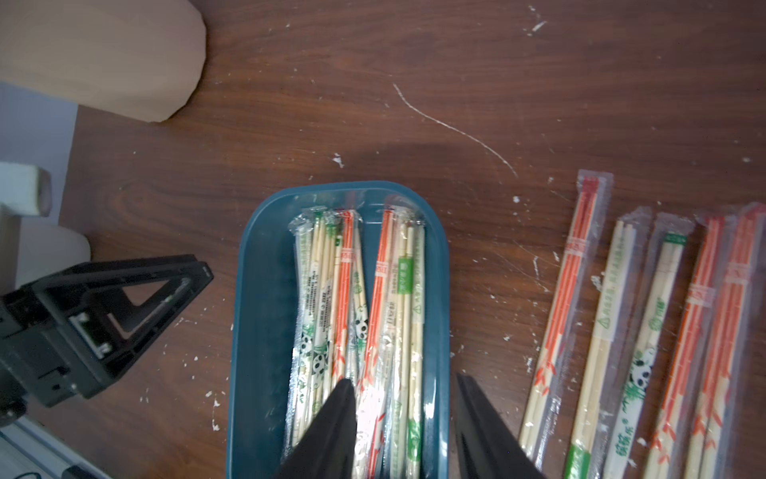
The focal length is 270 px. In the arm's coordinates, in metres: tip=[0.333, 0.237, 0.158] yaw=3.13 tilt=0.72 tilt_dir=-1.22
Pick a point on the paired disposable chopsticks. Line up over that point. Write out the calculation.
Paired disposable chopsticks: at (360, 290)
Spot straight below the gripper: (437, 353)
Gap right in the image ≈ -0.075 m
Gap up in the image ≈ 0.039 m
Image right, in the arm's axes = (cos(yaw), sin(yaw)) = (cos(3.13), sin(3.13)) = (-1.000, 0.012)
Image up, in the arm's axes = (-sin(yaw), cos(yaw)) = (-0.012, -1.000)
Move = gap right × image right + gap up × image up = -0.075 × (-1.000, 0.012) + 0.039 × (-0.012, -1.000) = (0.075, -0.040) m
Target = tip + move = (0.333, 0.237) + (0.075, -0.040) = (0.408, 0.197) m
Distance to move = √(0.075² + (-0.040)²) = 0.085 m
Lined up before moving (within 0.02 m)? 0.085 ≥ 0.02, so no
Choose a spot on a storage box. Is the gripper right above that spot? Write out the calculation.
Storage box: at (265, 331)
Spot straight below the gripper: (437, 353)
Gap right in the image ≈ -0.156 m
Gap up in the image ≈ 0.005 m
Image right, in the arm's axes = (cos(yaw), sin(yaw)) = (cos(3.13), sin(3.13)) = (-1.000, 0.012)
Image up, in the arm's axes = (-sin(yaw), cos(yaw)) = (-0.012, -1.000)
Move = gap right × image right + gap up × image up = -0.156 × (-1.000, 0.012) + 0.005 × (-0.012, -1.000) = (0.156, -0.007) m
Target = tip + move = (0.333, 0.237) + (0.156, -0.007) = (0.489, 0.230) m
Distance to move = √(0.156² + (-0.007)²) = 0.156 m
Lined up (within 0.02 m)? 0.156 ≥ 0.02, so no
